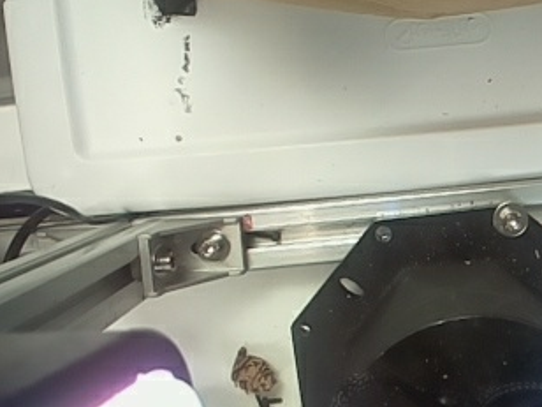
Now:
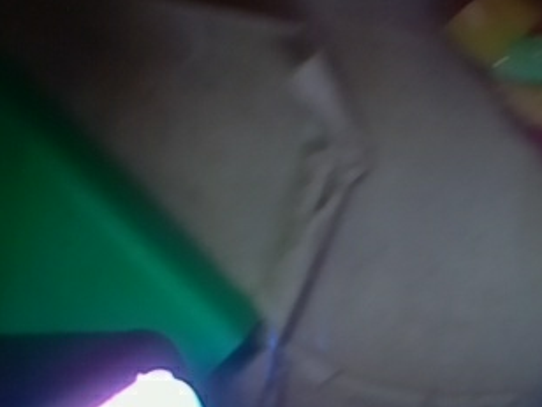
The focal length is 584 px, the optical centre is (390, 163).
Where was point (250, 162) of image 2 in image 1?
out of view
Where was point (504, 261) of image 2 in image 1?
out of view
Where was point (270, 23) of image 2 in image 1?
out of view
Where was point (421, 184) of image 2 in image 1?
out of view
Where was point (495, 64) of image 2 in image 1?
out of view
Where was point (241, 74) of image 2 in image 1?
out of view
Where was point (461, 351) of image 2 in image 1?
out of view
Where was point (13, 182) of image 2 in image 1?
out of view
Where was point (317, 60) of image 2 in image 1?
out of view
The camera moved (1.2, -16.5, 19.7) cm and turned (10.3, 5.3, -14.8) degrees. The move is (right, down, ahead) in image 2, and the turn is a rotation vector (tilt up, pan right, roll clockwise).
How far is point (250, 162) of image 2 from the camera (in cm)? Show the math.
In image 1: out of view, so can't triangulate
Depth by eye ≈ 9.5 cm
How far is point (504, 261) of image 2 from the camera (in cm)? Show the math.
In image 1: out of view, so can't triangulate
Depth by eye ≈ 10.1 cm
